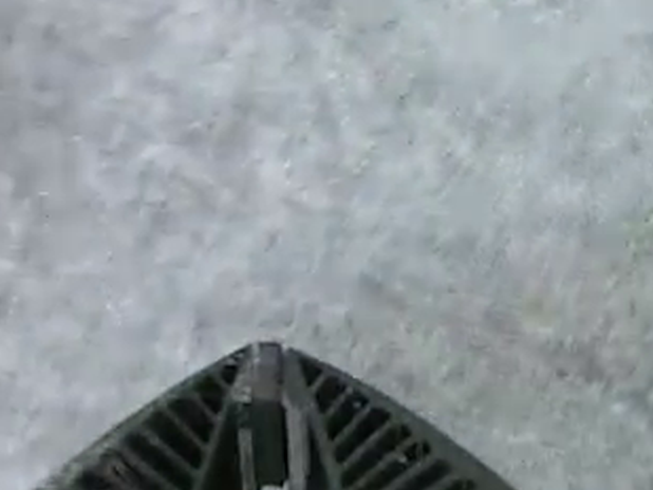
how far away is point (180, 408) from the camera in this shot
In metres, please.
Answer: approx. 0.113 metres
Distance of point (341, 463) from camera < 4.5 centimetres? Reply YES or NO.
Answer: NO
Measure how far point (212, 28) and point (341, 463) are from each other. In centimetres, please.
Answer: approx. 7.3 centimetres
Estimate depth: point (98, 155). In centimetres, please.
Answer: approx. 14.6 centimetres
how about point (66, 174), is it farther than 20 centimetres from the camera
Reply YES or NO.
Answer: NO
